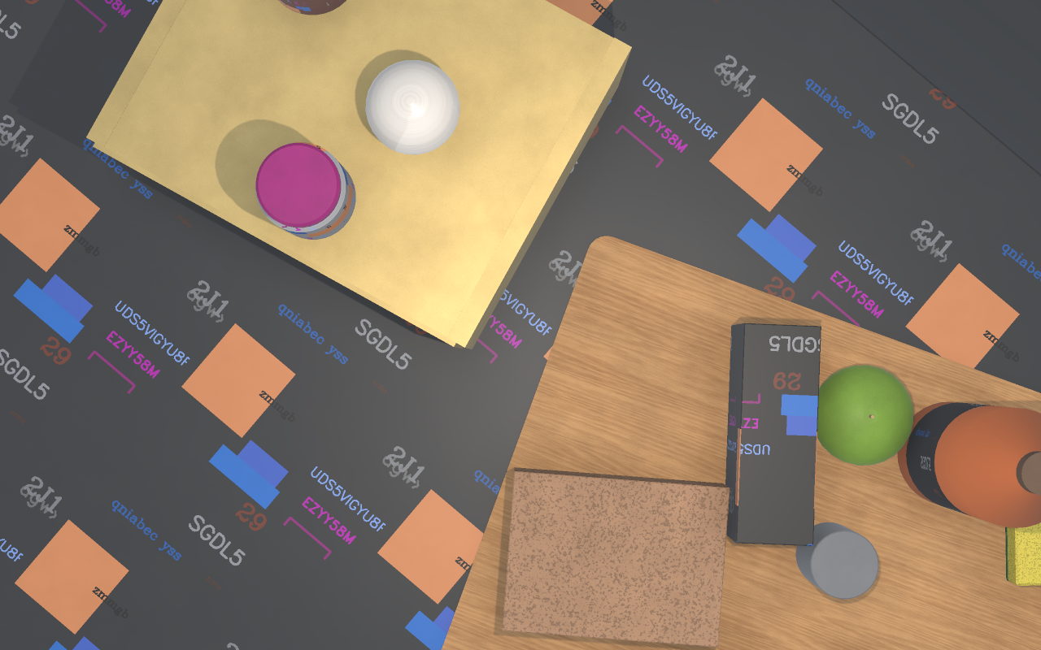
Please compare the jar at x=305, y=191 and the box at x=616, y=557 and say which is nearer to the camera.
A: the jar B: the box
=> A
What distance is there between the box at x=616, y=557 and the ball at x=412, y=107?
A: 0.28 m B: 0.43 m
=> B
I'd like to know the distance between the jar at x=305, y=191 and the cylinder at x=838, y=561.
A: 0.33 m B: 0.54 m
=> B
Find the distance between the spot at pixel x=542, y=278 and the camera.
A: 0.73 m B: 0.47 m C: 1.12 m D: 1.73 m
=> D
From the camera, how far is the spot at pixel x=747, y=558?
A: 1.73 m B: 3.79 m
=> A
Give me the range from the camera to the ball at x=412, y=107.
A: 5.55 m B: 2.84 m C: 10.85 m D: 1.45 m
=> D
